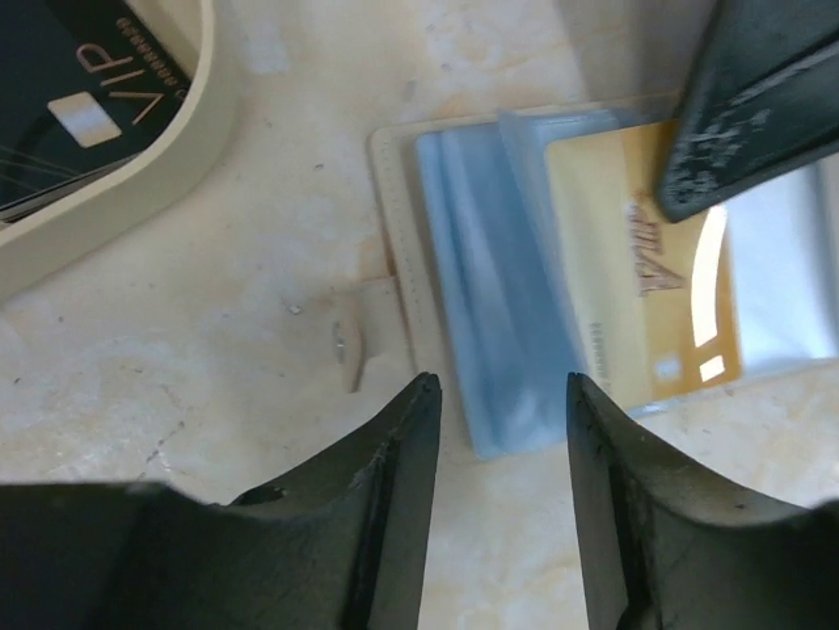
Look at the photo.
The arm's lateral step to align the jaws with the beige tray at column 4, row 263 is ten centimetres to the left.
